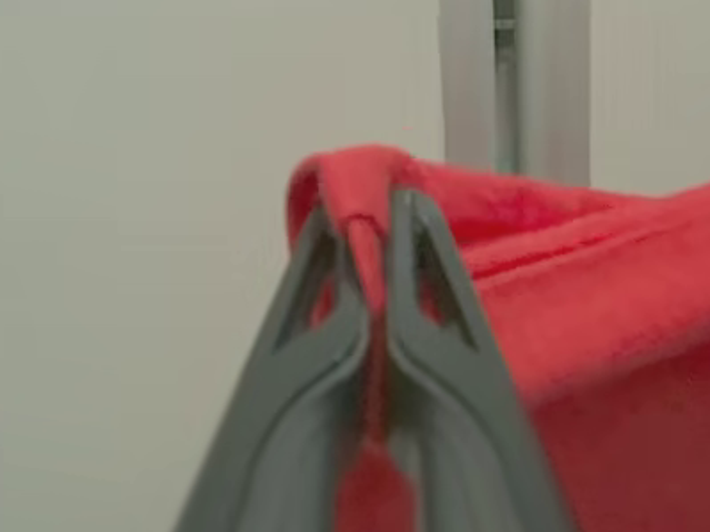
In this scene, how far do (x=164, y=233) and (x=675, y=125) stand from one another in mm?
274

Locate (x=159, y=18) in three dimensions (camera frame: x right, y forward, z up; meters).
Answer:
(-0.088, 0.380, 0.111)

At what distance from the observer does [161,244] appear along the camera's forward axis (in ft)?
1.33

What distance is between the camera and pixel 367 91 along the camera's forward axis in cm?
41.2

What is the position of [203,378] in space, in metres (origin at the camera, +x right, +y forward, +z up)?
(-0.073, 0.426, -0.053)

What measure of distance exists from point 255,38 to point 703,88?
0.801ft

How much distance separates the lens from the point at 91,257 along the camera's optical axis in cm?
39.8

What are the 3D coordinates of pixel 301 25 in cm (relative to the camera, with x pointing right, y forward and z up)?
(-2.5, 39.8, 11.2)

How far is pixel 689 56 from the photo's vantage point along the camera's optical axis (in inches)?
17.98

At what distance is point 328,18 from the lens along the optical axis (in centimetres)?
40.0

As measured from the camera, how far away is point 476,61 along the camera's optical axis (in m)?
0.43

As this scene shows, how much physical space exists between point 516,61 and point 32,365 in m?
0.28

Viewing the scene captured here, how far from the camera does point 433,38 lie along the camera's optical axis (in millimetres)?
417

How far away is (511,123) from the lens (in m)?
0.46

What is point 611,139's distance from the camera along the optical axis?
45.8 cm

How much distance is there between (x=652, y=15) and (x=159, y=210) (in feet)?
0.89

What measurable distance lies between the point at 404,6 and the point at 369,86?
0.138 feet
